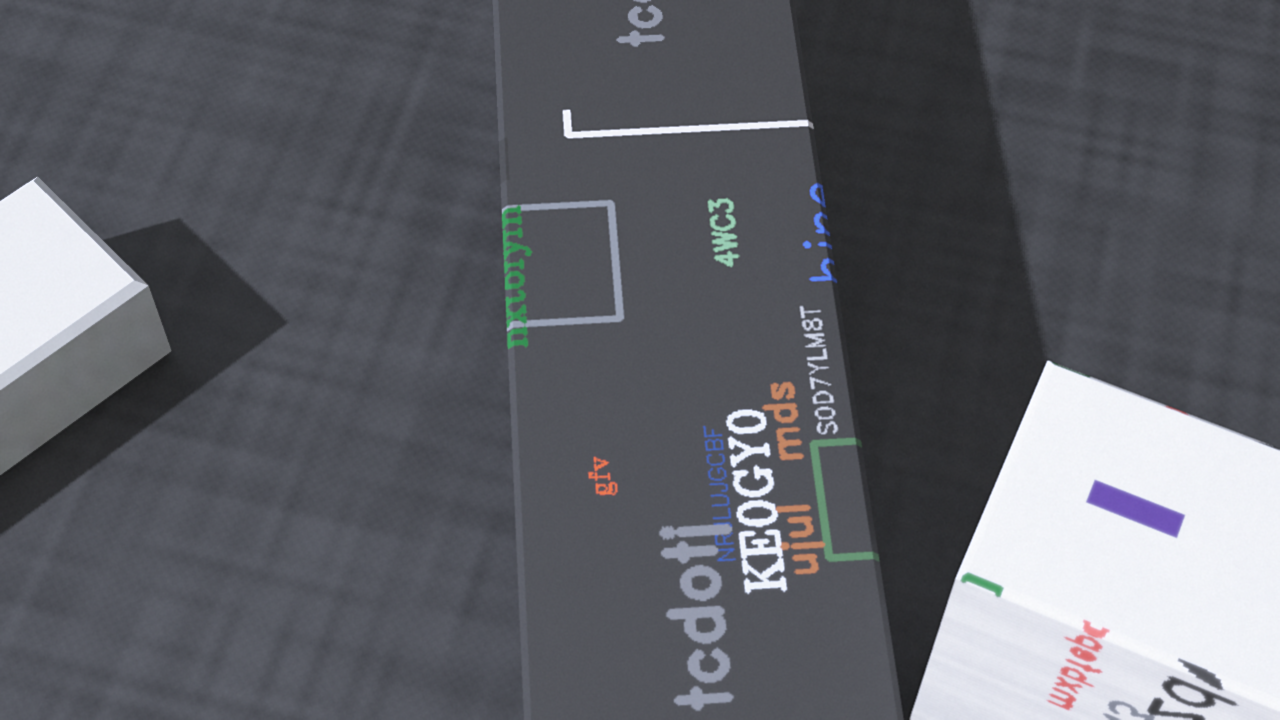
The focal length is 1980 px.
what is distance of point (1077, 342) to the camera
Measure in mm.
Approx. 289 mm
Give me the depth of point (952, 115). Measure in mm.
Approx. 312 mm
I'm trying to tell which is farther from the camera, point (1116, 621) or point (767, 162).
Point (767, 162)
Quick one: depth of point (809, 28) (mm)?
Approx. 321 mm
